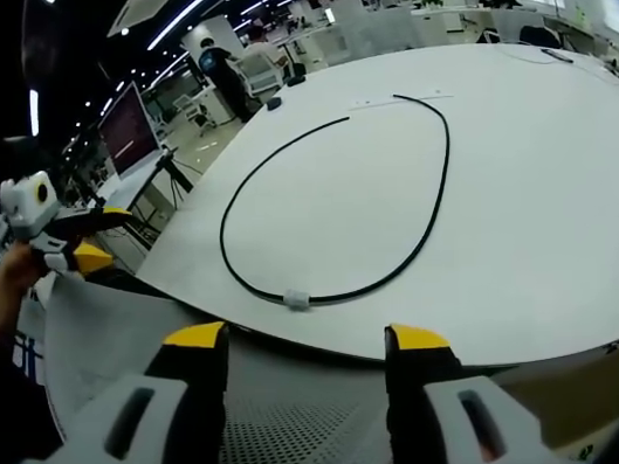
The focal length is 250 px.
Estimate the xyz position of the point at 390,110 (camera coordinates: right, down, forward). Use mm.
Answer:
(192, -286, 511)

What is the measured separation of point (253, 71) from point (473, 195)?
2896mm

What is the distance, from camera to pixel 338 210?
1.231 feet

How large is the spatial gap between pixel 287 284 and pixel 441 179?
0.269m

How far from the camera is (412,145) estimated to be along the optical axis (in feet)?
1.310

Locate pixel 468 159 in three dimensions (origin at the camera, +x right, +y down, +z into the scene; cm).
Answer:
(25.5, -11.3, 32.3)

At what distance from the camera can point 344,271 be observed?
30.4 centimetres

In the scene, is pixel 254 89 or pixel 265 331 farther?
pixel 254 89

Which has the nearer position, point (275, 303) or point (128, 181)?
point (275, 303)

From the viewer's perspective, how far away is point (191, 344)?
7.7cm

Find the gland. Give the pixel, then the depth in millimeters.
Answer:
(297, 300), 295 millimeters

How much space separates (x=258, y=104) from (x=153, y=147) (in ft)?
10.751

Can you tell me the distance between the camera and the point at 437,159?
13.90 inches

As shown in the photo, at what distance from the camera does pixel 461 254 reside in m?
0.247

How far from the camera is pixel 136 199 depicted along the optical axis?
497 millimetres

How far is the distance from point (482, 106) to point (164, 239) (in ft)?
2.740

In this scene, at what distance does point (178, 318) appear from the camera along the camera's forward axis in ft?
1.164
